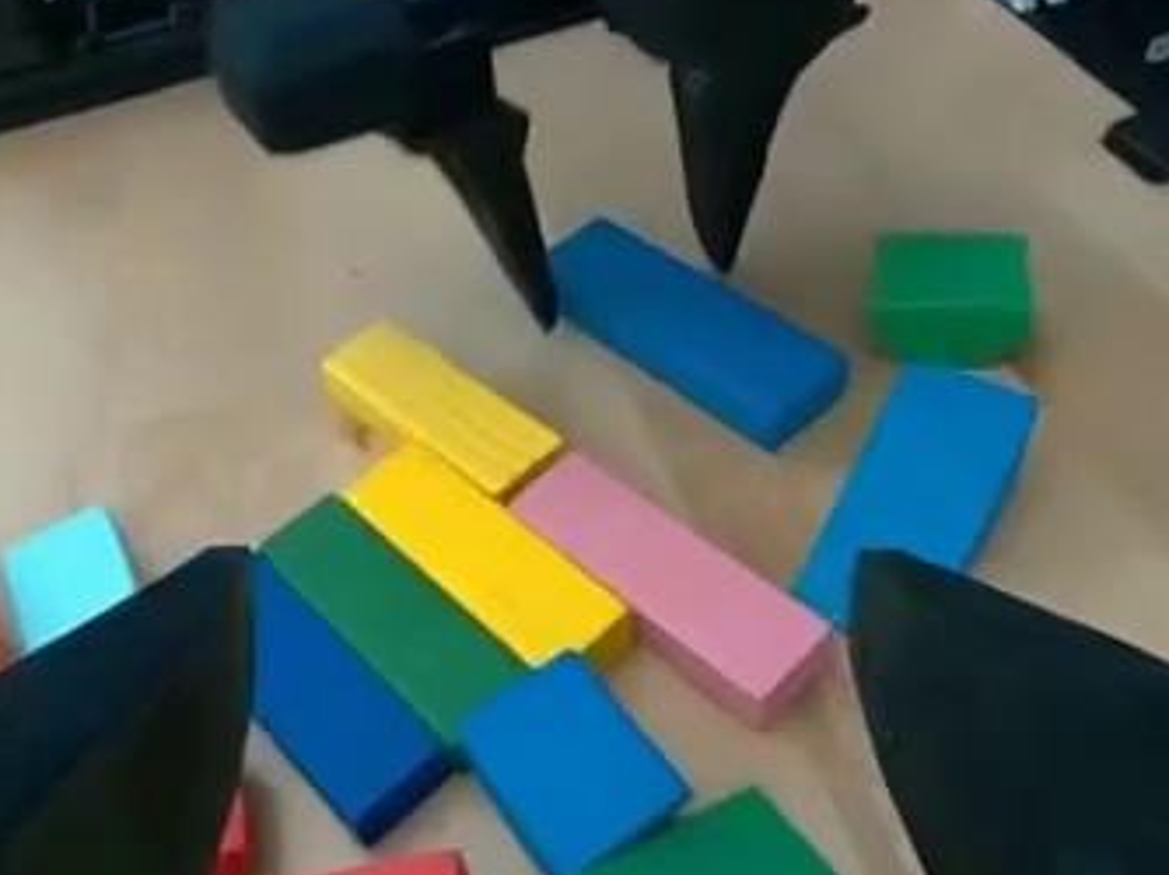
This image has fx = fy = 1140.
In the camera's image, would moving the yellow block near (498,568) straight to the left head it toward the short blue block near (943,456)?

no

Which side of the short blue block near (943,456) do I nudge, right or left, so it ends up farther from the middle of the image?

left

